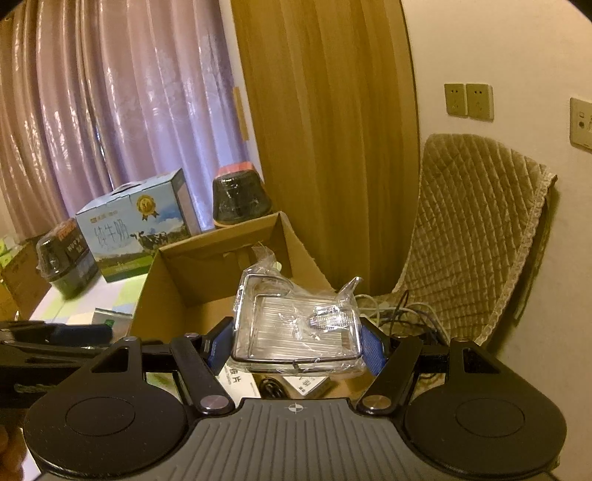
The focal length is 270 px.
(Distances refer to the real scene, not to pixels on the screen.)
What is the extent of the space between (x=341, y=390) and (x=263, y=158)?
0.60m

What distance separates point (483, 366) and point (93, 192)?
1809 millimetres

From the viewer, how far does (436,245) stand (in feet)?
2.33

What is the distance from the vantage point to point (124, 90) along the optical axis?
1116 millimetres

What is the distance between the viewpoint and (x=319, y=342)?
122mm

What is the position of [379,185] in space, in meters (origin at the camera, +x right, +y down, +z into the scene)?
(0.262, -0.220, 0.820)

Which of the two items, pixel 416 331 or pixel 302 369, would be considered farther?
pixel 416 331

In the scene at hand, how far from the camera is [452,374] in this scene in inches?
2.45

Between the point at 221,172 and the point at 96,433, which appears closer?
the point at 96,433

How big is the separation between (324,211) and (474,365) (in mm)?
774

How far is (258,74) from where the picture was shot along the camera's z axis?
59.5cm

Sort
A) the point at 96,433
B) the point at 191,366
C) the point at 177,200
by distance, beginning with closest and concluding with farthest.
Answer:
the point at 96,433 < the point at 191,366 < the point at 177,200

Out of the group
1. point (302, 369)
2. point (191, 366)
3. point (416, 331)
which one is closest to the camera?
point (191, 366)

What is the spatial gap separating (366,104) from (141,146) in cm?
124.0

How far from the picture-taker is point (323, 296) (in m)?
0.14

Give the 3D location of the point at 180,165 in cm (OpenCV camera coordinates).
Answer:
(-63.4, -49.6, 138.3)

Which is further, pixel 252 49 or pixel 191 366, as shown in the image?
pixel 252 49

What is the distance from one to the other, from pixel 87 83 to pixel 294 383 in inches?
69.19

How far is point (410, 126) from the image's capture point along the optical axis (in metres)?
0.74

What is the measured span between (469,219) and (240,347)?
2.107ft

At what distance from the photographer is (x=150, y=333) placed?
0.30 meters

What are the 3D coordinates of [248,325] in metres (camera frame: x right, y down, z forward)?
(-0.022, 0.033, 0.125)

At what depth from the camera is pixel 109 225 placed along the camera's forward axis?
21.01 inches
